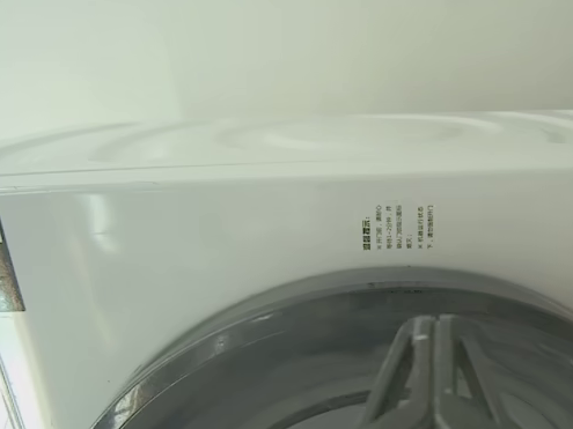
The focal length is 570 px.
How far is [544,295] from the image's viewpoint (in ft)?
1.245

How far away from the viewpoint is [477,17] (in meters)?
0.967

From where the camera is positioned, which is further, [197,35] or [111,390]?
[197,35]

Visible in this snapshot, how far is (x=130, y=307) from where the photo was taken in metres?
0.423

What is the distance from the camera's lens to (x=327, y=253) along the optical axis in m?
0.400

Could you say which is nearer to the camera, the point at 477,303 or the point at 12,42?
the point at 477,303

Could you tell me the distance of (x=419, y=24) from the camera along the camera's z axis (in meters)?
0.981

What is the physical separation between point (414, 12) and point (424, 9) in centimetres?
1.6

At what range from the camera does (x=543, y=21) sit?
954 millimetres

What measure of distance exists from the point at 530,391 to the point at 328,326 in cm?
15.4

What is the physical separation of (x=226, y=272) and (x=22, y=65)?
780mm

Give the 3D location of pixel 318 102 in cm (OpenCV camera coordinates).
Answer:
(5.9, -18.7, 103.0)

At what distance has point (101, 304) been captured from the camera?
0.426 metres

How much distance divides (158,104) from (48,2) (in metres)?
0.196

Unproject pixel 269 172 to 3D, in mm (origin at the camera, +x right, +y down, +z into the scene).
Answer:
(-9, -26, 400)

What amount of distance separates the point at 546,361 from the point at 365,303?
134 mm

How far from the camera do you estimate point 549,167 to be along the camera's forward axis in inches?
14.56

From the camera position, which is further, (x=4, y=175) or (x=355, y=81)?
(x=355, y=81)

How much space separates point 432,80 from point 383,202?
67.7 cm

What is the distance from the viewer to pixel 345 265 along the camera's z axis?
1.313ft

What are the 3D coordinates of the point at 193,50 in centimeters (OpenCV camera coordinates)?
(-13.3, -25.2, 103.1)
